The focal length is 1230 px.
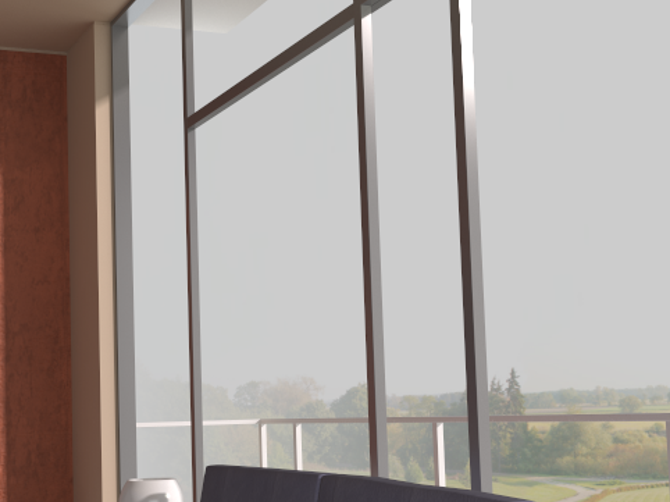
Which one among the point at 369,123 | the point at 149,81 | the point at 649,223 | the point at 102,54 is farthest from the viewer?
the point at 149,81

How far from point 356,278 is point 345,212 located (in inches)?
50.8

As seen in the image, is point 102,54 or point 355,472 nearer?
point 102,54

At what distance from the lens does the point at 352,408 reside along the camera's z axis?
75.5ft

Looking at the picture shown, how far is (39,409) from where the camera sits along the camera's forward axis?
6.53 m

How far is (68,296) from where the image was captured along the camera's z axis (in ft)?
21.9

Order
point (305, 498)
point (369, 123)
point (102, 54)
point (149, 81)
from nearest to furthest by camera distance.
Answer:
point (305, 498) < point (369, 123) < point (102, 54) < point (149, 81)

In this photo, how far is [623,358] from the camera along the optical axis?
22026mm

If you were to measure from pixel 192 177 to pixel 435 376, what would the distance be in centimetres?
1768

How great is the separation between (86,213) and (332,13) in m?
18.2

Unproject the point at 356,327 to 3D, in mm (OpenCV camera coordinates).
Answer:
(396, 1436, 23171)

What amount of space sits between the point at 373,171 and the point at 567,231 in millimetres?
19089

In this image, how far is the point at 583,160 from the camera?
890 inches

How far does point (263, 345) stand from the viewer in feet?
77.2

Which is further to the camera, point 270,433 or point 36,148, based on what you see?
point 270,433

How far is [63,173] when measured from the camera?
6.76 m

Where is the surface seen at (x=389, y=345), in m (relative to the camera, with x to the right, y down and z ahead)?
(1.01, 1.76, 22.97)

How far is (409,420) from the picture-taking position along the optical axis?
5080 mm

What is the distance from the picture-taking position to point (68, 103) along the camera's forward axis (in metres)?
6.80

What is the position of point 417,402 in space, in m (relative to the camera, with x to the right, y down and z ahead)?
(1.51, 2.79, 22.73)

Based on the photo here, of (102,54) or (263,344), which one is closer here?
(102,54)

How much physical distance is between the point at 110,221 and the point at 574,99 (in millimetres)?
17565

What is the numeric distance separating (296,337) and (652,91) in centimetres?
778
